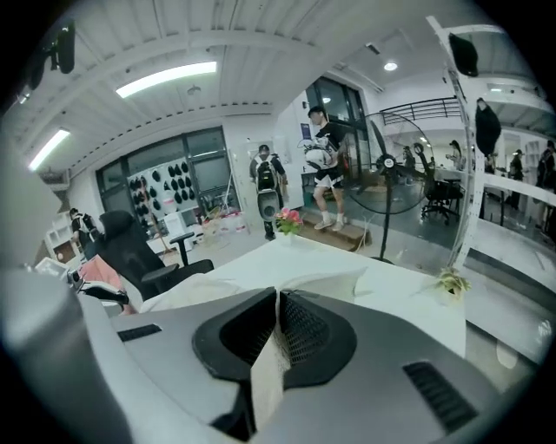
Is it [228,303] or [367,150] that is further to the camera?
[367,150]

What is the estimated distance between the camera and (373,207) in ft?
3.140

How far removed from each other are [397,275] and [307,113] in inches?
169.06

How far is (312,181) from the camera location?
11.357 feet

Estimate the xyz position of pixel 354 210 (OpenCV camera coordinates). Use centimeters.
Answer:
(140.7, -26.5, 222.9)

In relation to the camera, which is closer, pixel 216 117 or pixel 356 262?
pixel 356 262

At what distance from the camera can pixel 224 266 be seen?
475 millimetres

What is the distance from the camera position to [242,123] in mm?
2510

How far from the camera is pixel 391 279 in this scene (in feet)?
0.898

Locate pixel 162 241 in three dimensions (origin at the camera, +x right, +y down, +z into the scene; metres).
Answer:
(-2.528, 0.370, 2.307)

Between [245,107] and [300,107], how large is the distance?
155.8 cm

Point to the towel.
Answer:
(262, 374)

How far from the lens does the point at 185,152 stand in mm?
2431

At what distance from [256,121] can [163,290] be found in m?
3.476

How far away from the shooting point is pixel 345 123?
3883mm

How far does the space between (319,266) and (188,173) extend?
3.382 metres

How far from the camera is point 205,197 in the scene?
284.8 cm
